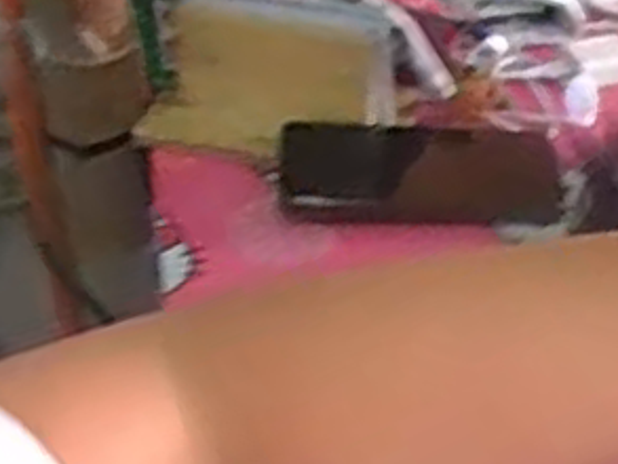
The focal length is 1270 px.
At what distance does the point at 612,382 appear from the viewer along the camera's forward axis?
1.035 feet

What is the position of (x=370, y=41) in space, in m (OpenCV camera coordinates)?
(0.035, -0.108, 0.732)

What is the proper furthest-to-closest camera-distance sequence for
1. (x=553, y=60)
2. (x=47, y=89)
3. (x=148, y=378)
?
(x=553, y=60) > (x=47, y=89) > (x=148, y=378)

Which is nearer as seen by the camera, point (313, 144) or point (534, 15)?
point (313, 144)

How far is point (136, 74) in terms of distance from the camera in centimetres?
78.1

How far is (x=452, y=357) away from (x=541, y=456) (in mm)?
37

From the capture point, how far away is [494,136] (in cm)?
78.1

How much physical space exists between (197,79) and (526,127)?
206 mm

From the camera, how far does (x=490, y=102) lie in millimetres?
793

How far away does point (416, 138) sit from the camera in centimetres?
77.4

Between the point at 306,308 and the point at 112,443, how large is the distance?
2.25 inches

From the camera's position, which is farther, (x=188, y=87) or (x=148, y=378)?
(x=188, y=87)

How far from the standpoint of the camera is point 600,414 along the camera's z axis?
318 mm

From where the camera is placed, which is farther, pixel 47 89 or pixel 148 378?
pixel 47 89

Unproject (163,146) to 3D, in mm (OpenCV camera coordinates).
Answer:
(-88, -51, 782)

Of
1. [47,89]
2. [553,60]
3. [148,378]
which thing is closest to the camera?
[148,378]

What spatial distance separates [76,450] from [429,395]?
86 mm

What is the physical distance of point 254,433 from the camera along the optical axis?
0.304 meters

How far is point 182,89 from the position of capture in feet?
2.632

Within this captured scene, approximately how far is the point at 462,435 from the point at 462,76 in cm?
49.2

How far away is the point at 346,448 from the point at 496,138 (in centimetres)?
49.6

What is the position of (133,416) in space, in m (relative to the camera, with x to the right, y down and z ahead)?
(-0.041, 0.044, 0.302)

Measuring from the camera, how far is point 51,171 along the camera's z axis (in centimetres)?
83.1
